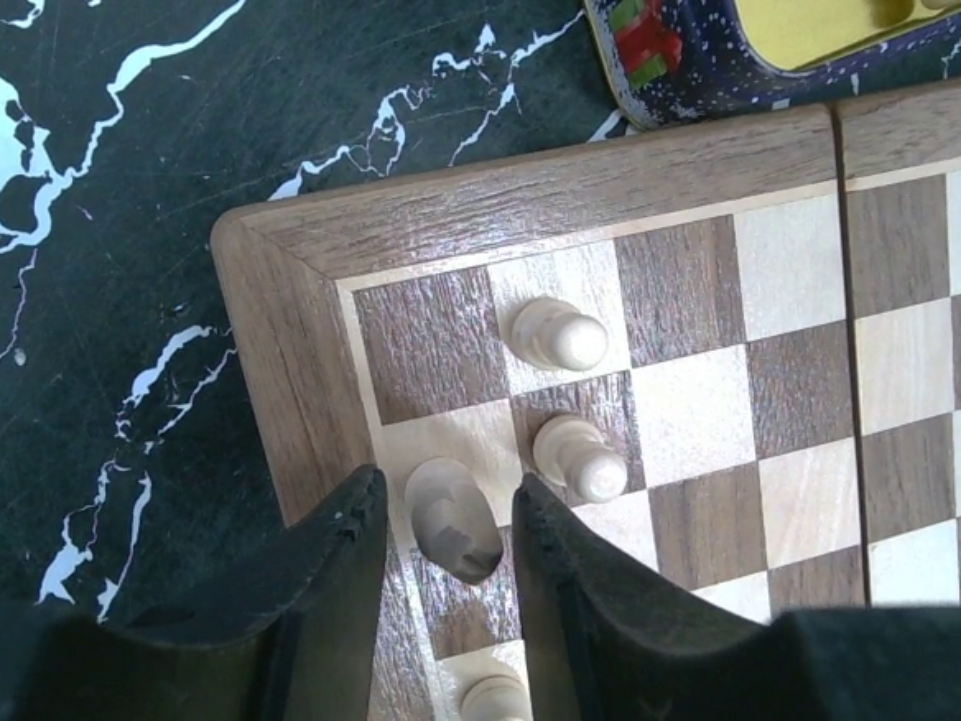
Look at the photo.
- teleop check: sideways distance from claw to the board at column 831, row 395?
- Right: 3.8 in.
- How far is it, along the gripper's heading, from the fingertips to the board at column 831, row 395?
- 1.3 in.
